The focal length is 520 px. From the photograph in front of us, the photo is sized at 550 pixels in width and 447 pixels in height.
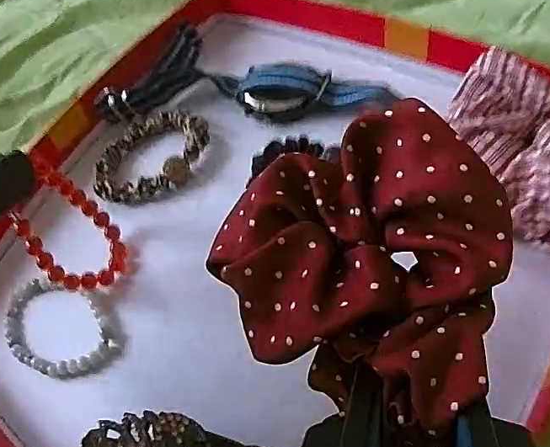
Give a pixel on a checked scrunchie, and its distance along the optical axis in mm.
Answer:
(538,154), 171 mm

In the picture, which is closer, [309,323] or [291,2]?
[309,323]

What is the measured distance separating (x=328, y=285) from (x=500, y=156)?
106 mm

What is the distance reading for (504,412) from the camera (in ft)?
0.508

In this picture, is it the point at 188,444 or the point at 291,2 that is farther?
the point at 291,2

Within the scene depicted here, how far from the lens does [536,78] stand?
193 millimetres

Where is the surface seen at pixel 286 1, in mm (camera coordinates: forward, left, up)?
(285, -1, 130)

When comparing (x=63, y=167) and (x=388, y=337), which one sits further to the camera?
(x=63, y=167)

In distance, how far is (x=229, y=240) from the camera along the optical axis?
0.131 meters

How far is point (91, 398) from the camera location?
199 mm

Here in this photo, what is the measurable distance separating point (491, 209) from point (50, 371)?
19.2cm

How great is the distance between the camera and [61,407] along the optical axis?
0.657ft

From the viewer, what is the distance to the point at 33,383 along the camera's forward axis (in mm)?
211

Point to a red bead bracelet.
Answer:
(71, 234)

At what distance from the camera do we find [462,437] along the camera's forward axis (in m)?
0.083

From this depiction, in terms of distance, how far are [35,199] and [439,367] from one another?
0.248 m

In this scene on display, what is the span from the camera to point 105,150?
267mm

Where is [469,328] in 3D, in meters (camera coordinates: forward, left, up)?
(0.098, -0.039, -0.022)

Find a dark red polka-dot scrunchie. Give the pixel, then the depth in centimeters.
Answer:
(370, 238), 11.4 centimeters

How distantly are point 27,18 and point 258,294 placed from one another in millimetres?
430

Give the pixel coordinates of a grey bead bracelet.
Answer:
(62,331)
